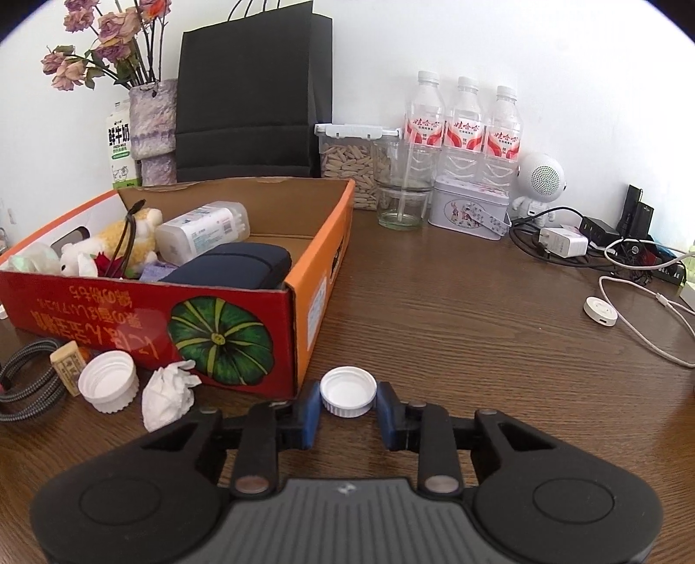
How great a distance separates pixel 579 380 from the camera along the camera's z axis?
0.614ft

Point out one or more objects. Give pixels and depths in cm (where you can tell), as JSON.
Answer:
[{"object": "small block", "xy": [67, 367]}, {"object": "crumpled tissue", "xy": [167, 393], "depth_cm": 14.1}, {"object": "ribbed white cap", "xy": [109, 382], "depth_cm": 14.9}, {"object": "open-side-up white lid", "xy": [349, 391]}, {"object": "braided cable", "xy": [31, 373]}]

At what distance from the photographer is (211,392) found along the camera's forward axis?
0.562ft

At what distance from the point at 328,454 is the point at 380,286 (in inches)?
6.55

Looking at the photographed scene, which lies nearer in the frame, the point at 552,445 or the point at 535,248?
the point at 552,445

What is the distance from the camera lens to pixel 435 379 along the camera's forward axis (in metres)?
0.191

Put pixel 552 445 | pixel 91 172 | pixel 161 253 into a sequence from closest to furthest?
pixel 552 445
pixel 161 253
pixel 91 172

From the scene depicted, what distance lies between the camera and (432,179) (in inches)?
15.51

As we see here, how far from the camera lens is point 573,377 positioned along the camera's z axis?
0.624 ft

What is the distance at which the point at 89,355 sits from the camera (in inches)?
6.54

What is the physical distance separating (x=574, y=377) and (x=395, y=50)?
524mm

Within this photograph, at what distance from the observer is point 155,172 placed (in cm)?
49.2

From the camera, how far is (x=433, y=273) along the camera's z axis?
0.999ft

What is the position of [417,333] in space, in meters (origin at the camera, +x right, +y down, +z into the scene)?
(0.049, 0.014, 0.228)

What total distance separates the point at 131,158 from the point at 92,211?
0.309 m

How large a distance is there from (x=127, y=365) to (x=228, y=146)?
409mm

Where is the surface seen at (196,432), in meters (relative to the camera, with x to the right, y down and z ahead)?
(-0.040, 0.031, 0.074)

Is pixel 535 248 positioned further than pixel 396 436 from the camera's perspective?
Yes
